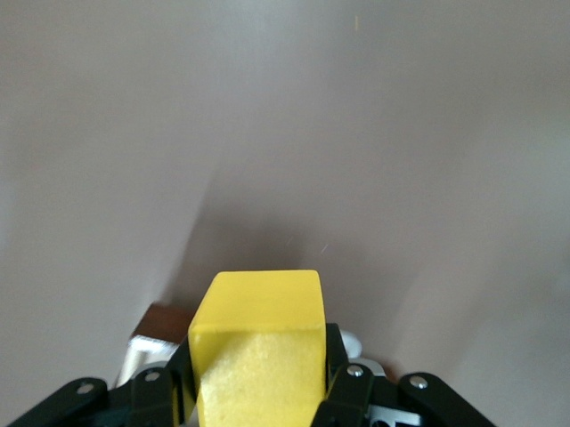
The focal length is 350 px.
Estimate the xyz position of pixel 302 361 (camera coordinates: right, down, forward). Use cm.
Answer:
(0.5, 5.2, 12.2)

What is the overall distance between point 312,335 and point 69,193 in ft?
1.526

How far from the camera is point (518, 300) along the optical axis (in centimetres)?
57.7

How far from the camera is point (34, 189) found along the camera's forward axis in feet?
1.504

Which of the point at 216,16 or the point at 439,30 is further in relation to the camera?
the point at 439,30

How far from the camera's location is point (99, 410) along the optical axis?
0.334 feet

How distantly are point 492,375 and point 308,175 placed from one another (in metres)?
0.496

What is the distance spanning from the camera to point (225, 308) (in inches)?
5.19

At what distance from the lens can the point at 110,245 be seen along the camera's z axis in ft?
1.597

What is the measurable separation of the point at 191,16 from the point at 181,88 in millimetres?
88

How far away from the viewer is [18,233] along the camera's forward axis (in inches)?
18.49

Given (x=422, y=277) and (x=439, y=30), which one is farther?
(x=422, y=277)

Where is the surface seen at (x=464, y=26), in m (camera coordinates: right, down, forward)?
(0.242, -0.258, 0.466)

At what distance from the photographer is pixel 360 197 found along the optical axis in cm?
50.9

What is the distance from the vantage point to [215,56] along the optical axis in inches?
17.46

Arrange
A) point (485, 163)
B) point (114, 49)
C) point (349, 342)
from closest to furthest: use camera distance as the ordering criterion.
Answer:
point (349, 342), point (114, 49), point (485, 163)

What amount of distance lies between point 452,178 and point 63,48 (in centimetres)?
55.6

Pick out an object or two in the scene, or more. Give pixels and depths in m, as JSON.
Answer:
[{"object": "yellow block", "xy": [258, 347], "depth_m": 0.121}]
